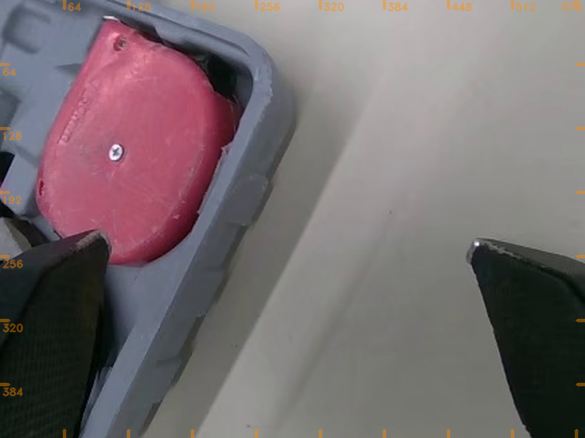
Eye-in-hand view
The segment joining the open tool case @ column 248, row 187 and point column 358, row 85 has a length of 0.035 meters.
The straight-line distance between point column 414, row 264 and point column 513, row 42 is 0.050 meters.
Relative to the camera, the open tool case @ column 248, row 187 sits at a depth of 0.119 meters.
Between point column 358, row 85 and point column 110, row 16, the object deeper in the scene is point column 110, row 16.
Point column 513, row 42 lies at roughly 0.110 meters from the camera.
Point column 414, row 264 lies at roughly 0.113 meters from the camera.
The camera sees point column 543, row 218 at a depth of 0.103 meters.
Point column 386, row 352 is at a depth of 0.113 meters.
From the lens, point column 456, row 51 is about 0.114 meters away.
